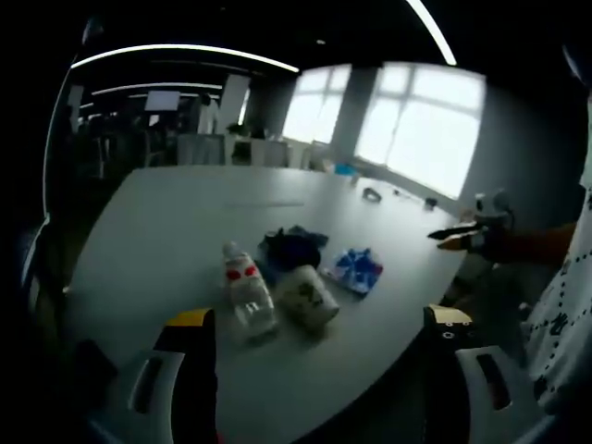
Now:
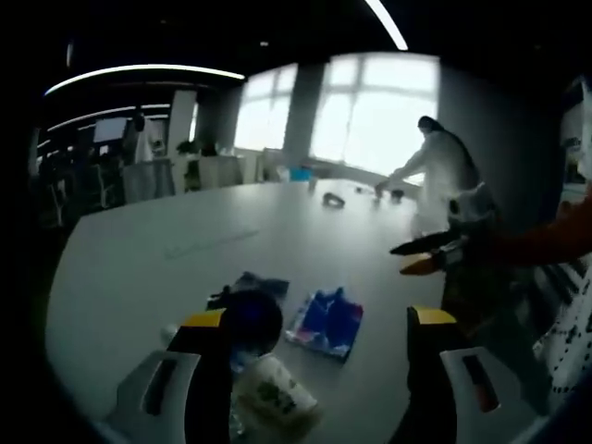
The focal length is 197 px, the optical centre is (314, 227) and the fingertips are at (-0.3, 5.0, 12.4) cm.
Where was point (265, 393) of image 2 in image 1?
[304, 289]
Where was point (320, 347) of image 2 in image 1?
[346, 283]
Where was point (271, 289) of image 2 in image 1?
[314, 239]
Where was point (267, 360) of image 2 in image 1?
[309, 269]
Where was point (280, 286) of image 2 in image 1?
[321, 239]
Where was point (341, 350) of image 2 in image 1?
[362, 288]
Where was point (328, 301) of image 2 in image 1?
[358, 254]
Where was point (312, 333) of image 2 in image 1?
[342, 272]
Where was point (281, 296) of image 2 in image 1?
[321, 246]
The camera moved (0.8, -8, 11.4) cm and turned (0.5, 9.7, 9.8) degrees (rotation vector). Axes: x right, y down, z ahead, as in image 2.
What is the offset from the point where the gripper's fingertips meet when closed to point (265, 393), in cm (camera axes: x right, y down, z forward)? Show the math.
Same point in image 1: (304, 289)
Lens distortion: too large to triangulate
Depth ≈ 14.6 cm
Right of the camera ≈ -5.0 cm
Down from the camera ≈ 17.3 cm
Offset = (right, down, depth) - fingertips = (-5.0, 17.3, 14.6) - (-0.3, 5.0, 12.4) = (-4.7, 12.3, 2.2) cm
If I closed now, would that point be between the fingertips? no
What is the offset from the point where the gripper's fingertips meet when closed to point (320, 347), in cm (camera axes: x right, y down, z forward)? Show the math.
Same point in image 1: (346, 283)
Lens distortion: too large to triangulate
Depth ≈ 26.0 cm
Right of the camera ≈ 1.0 cm
Down from the camera ≈ 18.3 cm
Offset = (right, down, depth) - fingertips = (1.0, 18.3, 26.0) - (-0.3, 5.0, 12.4) = (1.3, 13.3, 13.6) cm
If I closed now, would that point be between the fingertips? no
